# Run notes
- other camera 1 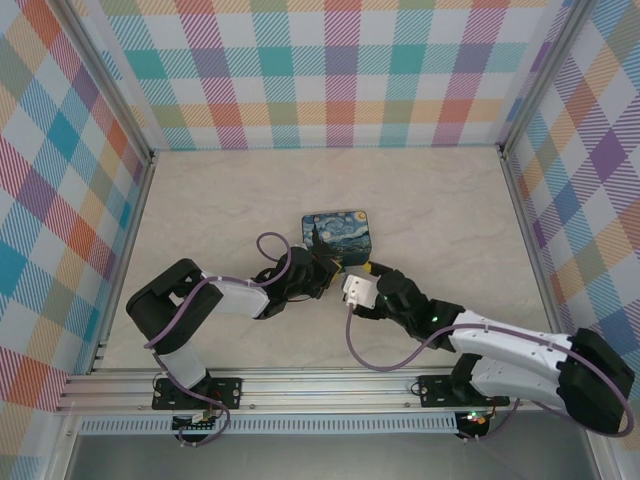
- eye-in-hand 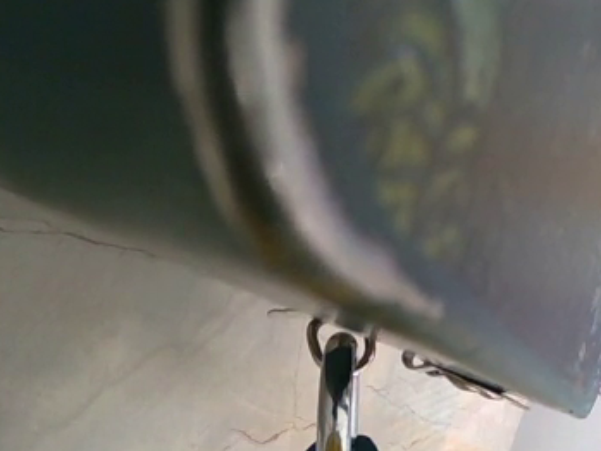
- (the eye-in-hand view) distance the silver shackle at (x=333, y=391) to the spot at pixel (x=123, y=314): 47 millimetres
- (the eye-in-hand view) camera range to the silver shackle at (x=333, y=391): 90 millimetres
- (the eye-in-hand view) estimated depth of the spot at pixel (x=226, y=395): 156 millimetres
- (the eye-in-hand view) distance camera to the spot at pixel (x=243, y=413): 165 millimetres
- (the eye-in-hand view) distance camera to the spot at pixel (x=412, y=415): 288 millimetres
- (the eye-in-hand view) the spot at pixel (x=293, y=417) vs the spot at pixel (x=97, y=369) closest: the spot at pixel (x=97, y=369)
